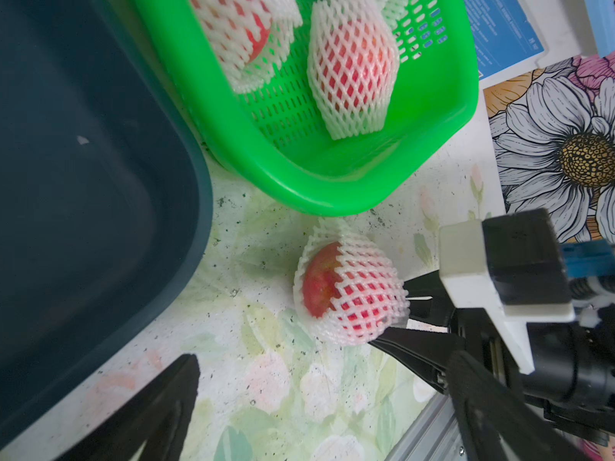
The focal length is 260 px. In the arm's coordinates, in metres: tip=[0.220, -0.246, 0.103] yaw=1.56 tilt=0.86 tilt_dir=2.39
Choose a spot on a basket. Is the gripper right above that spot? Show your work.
Basket: at (353, 183)
Spot straight below the gripper: (235, 320)
Error right in the picture ≈ 0.020 m
Error up in the picture ≈ 0.071 m
Picture right, in the arm's axes = (cos(yaw), sin(yaw)) = (cos(1.56), sin(1.56)) = (0.011, 1.000)
Picture up, in the arm's axes = (-sin(yaw), cos(yaw)) = (-1.000, 0.011)
Move = error right × picture right + error up × picture up = 0.020 × (0.011, 1.000) + 0.071 × (-1.000, 0.011) = (-0.071, 0.021) m
Target = tip + move = (0.220, -0.246) + (-0.071, 0.021) = (0.149, -0.225) m
Length of the move = √((-0.071)² + 0.021²) = 0.074 m
Lined up (within 0.02 m)? 0.074 ≥ 0.02, so no
